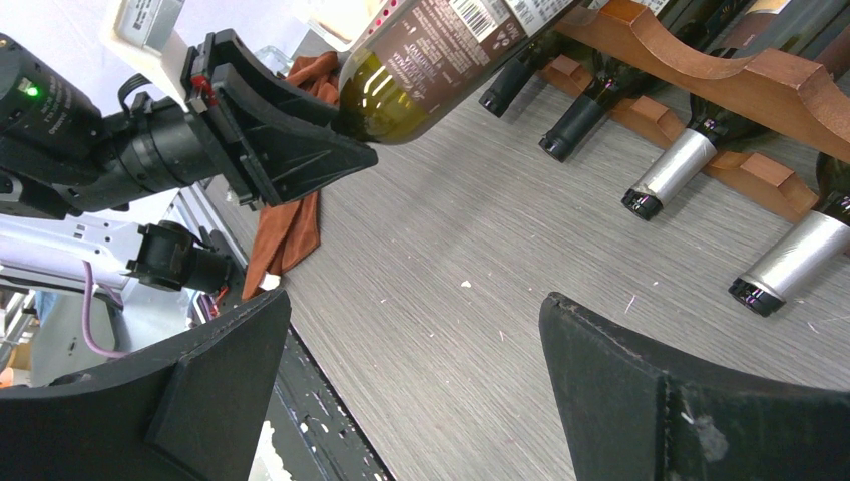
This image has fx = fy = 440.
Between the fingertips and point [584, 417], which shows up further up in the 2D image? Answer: the fingertips
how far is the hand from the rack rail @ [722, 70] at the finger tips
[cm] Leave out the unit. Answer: 21.9
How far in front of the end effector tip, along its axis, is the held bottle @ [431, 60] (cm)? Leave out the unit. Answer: 17.7
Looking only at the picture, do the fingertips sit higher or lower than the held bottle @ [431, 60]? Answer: lower
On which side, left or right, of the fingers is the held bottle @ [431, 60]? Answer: right
